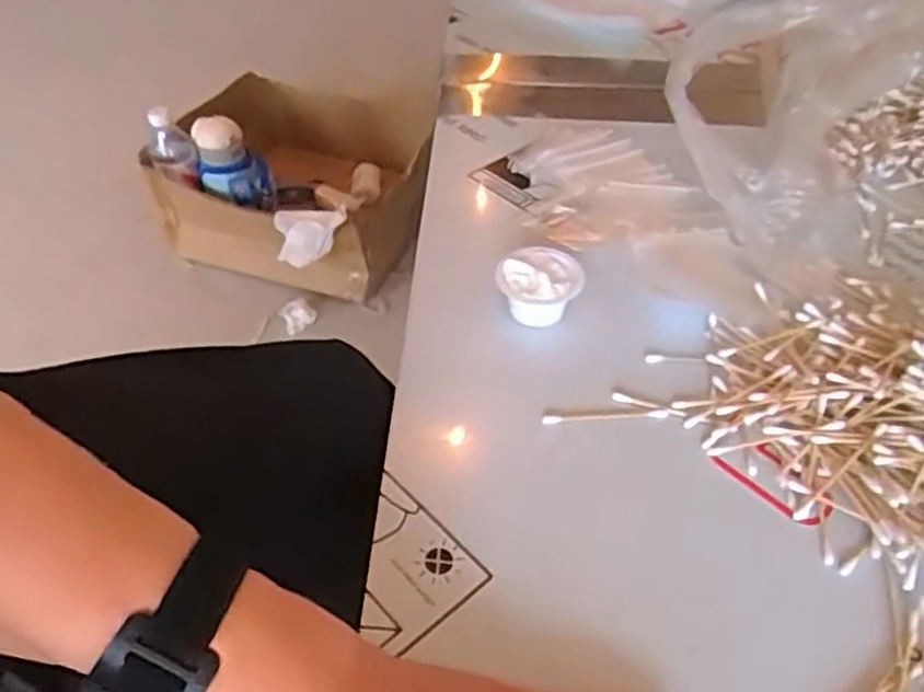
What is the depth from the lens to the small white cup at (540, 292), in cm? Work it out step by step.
Edge pixels: (495, 280), (585, 280)
Actual span across the view ≈ 5.7 cm
Apparent span = 585 - 495 = 90 px
Focal length ≈ 770 px
Distance = focal length · actual span / apparent span = 770 · 5.7 / 90 = 48.8 cm
